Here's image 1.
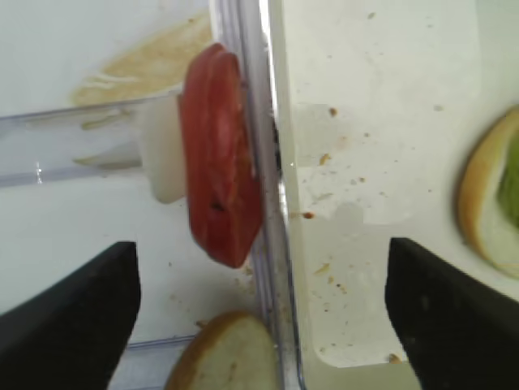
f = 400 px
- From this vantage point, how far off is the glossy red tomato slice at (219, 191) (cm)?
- 14.7 cm.
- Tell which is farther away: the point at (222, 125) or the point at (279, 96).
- The point at (279, 96).
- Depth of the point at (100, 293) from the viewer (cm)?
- 9.5 cm.
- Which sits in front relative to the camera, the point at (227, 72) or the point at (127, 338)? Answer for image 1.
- The point at (127, 338).
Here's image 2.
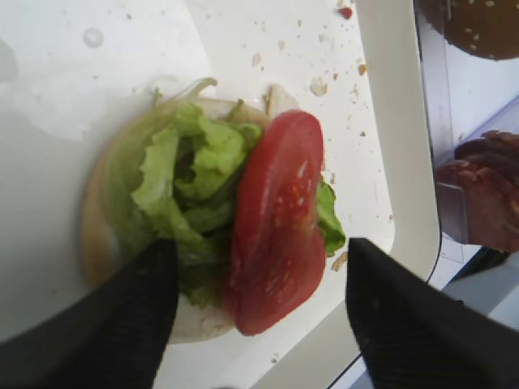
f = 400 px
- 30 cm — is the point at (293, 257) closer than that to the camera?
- Yep.
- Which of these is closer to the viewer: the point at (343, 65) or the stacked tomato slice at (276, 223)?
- The stacked tomato slice at (276, 223).
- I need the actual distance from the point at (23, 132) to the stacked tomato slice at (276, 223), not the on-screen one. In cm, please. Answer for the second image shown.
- 8.0 cm.
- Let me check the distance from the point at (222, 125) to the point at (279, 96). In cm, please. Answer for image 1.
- 6.2 cm.
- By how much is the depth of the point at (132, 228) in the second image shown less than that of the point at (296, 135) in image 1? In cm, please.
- 8.0 cm.
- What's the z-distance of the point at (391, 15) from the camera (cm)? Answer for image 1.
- 18.3 cm.
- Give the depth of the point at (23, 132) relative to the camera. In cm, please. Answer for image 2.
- 11.8 cm.
